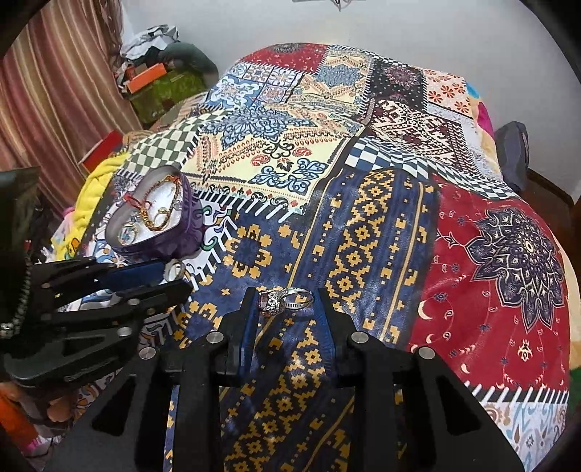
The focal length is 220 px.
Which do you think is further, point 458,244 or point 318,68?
point 318,68

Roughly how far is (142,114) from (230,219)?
1811 millimetres

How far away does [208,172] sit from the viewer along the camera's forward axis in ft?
0.697

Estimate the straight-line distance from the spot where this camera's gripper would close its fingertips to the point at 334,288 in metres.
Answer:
0.036

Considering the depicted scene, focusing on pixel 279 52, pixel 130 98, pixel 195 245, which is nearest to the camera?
pixel 195 245

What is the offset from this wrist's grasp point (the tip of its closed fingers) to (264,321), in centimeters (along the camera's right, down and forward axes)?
(-1.3, 1.7, 1.2)

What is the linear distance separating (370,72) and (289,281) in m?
0.562

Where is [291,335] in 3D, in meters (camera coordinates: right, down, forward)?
(0.005, 0.060, 0.133)

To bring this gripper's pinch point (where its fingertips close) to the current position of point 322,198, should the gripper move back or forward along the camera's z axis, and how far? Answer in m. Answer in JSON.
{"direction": "forward", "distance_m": 0.028}

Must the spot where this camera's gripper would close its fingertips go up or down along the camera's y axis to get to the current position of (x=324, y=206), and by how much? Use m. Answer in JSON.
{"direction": "up", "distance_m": 0.060}

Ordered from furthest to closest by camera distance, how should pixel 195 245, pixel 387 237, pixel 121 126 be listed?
1. pixel 121 126
2. pixel 195 245
3. pixel 387 237

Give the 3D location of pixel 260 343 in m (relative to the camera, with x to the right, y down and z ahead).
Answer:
(-0.015, 0.066, 0.132)

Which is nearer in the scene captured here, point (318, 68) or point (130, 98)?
point (318, 68)

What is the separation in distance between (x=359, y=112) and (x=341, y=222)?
1.220 ft

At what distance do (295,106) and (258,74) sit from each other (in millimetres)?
269

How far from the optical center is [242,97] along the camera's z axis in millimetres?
458

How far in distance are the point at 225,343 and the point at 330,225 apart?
10.5cm

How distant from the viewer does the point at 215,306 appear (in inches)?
5.85

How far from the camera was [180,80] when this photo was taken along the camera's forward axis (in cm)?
117.2

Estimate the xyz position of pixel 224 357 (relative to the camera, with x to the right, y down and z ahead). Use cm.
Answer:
(-2.1, 4.2, 7.1)

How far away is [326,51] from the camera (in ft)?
1.573

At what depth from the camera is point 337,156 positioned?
0.631 feet

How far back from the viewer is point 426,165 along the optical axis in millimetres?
187

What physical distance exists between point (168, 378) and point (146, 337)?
0.102m

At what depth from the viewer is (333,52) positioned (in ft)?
1.558

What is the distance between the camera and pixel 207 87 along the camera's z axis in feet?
4.676

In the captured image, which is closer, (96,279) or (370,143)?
(96,279)
